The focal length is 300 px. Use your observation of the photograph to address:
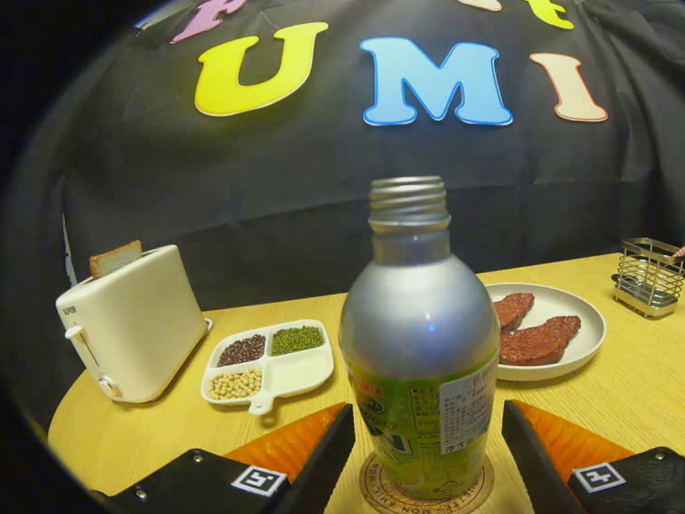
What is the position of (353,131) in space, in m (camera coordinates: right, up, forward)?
(0.005, 0.276, 0.533)

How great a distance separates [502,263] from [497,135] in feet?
1.085

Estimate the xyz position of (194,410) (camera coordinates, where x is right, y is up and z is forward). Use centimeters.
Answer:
(-16.8, -16.4, 24.3)

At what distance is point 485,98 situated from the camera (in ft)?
1.694

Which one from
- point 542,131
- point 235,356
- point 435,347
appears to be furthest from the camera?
point 542,131

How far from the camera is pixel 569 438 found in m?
0.066

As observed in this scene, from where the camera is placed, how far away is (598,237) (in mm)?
547

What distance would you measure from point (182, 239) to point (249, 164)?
21.5cm

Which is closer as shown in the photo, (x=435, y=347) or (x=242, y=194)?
(x=435, y=347)

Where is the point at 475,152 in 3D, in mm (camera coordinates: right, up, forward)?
(252, 256, 538)

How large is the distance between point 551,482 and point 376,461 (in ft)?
0.392

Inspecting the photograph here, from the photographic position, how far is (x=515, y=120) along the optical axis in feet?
1.707

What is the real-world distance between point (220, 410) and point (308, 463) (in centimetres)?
21.0

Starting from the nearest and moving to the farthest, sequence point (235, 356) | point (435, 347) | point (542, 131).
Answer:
point (435, 347) < point (235, 356) < point (542, 131)

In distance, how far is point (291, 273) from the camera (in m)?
0.575

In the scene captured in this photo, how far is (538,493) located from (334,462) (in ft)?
0.267

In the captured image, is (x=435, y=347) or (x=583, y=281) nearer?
(x=435, y=347)

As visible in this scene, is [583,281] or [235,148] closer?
[583,281]

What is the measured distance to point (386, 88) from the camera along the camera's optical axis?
51.8 centimetres

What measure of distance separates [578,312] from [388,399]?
0.305m

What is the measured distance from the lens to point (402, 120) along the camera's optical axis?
20.84 inches

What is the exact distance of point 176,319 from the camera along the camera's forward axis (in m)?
0.353

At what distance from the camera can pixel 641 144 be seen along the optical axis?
0.456 m
